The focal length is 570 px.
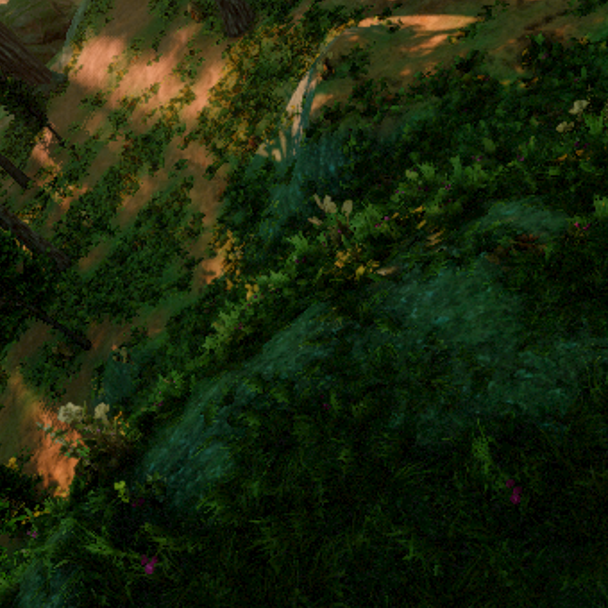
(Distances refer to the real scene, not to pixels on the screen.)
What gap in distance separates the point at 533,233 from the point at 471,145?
295 inches

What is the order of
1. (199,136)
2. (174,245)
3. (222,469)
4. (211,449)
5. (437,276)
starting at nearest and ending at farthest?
1. (222,469)
2. (211,449)
3. (437,276)
4. (174,245)
5. (199,136)

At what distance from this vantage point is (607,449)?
267cm

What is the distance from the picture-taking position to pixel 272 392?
4.02 m

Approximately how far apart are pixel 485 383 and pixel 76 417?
3374 millimetres

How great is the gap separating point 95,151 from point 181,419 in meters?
23.4

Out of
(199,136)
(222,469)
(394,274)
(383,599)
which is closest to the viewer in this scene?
(383,599)

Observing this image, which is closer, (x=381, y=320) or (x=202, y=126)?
(x=381, y=320)

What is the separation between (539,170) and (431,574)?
510 cm

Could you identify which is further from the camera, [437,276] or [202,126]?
[202,126]

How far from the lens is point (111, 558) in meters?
3.33

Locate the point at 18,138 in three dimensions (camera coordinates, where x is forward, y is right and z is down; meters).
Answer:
(31.37, -14.76, -8.23)

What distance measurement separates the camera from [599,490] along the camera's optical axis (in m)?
2.46

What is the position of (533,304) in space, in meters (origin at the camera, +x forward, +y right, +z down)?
(3.59, 1.42, 0.03)

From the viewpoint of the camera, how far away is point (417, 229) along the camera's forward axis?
6.24 meters

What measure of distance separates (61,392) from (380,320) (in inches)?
627

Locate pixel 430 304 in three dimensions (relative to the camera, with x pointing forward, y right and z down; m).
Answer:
(4.30, 0.94, 0.04)

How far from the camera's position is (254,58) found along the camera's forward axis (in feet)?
71.7

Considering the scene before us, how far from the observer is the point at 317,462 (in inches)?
131

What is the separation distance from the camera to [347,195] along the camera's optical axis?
13.4 meters

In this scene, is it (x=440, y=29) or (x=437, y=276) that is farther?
(x=440, y=29)

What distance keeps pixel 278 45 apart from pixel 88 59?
14.1m

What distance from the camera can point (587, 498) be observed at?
2.44m
